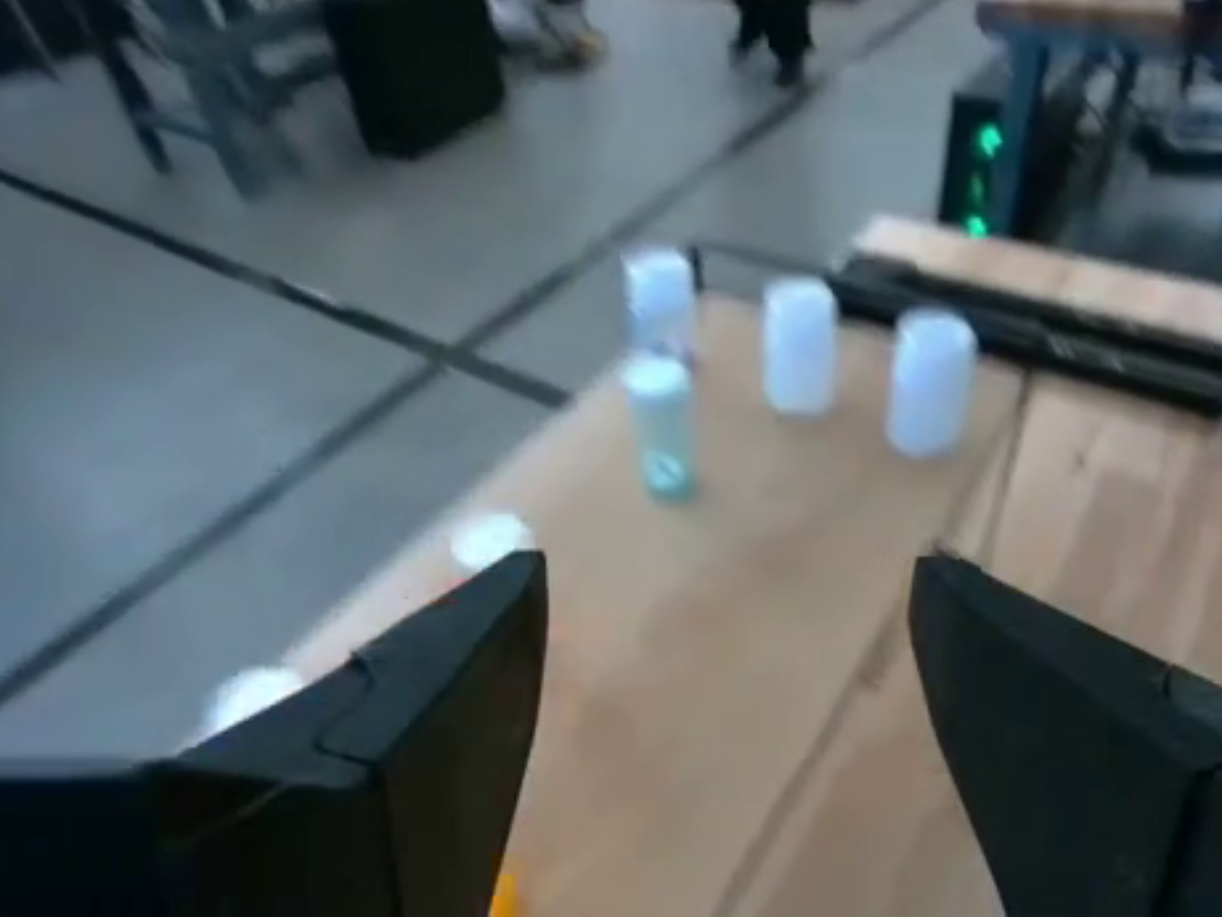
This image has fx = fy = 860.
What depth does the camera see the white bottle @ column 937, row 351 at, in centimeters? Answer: It's roughly 37 centimeters from the lens.
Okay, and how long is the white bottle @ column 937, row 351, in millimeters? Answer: My estimate is 70 millimeters.
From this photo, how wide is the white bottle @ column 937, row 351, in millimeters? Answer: 37 millimeters or so.
